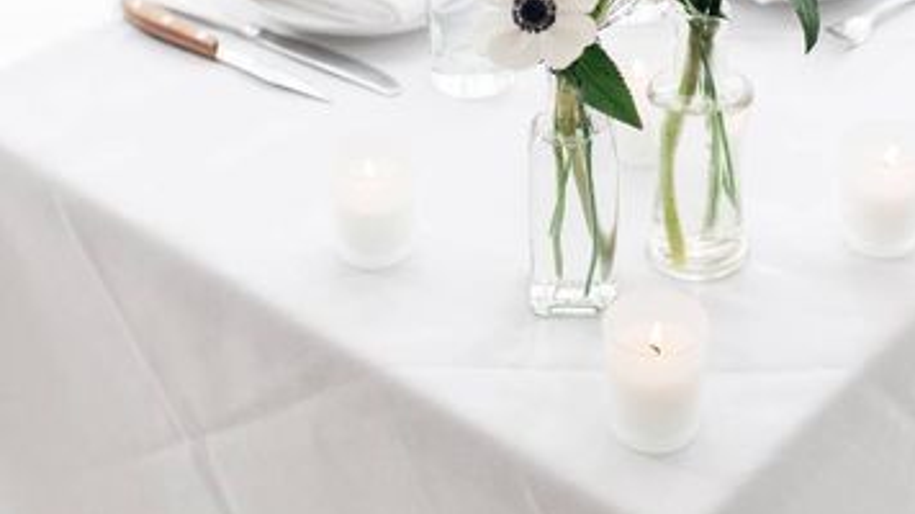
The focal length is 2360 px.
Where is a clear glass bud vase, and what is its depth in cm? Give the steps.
Position in the image: (700, 158)
Edges: (697, 278), (702, 16)
Size in pixels = sqrt((702 - 697)**2 + (278 - 16)**2) = 262 px
Real size ~ 14.5 cm
Distance = focal length * real size / size in pixels = 2360 * 14.5 / 262 = 130.6 cm
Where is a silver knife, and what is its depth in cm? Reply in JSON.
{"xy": [289, 47], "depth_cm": 157.6}
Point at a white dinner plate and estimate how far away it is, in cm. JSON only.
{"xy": [319, 19], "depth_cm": 157.9}
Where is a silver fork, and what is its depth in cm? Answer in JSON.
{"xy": [900, 1], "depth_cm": 163.8}
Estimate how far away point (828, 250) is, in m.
1.35
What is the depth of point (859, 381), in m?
1.26
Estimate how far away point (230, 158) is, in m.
1.45
